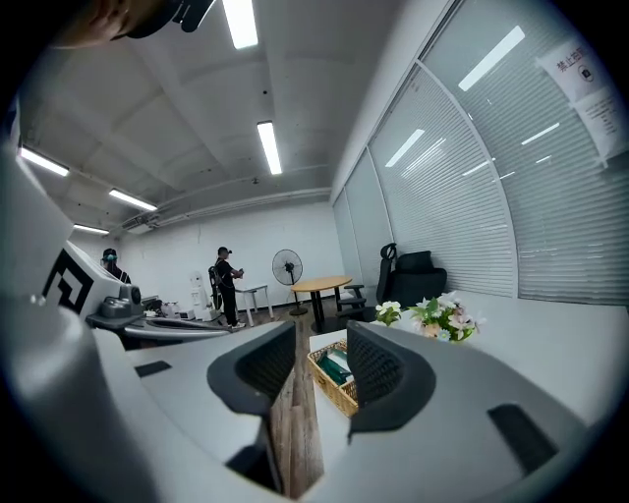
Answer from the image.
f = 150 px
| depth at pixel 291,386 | 112.7 centimetres |
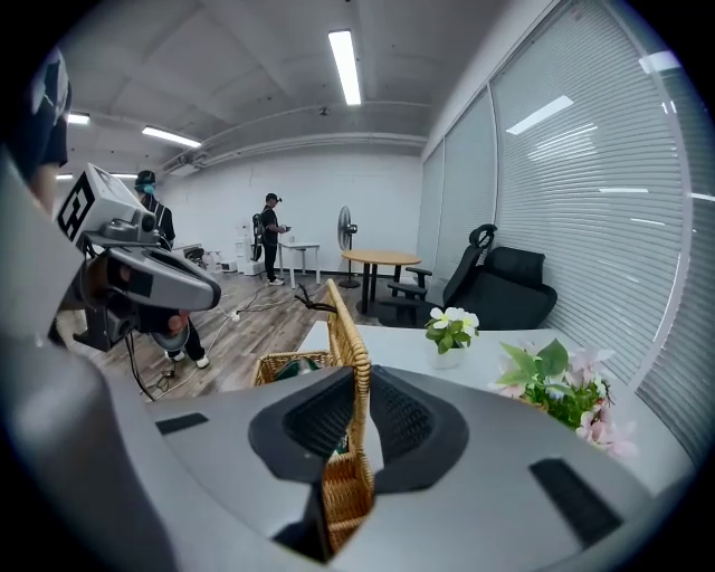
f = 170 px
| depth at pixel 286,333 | 167.9 centimetres |
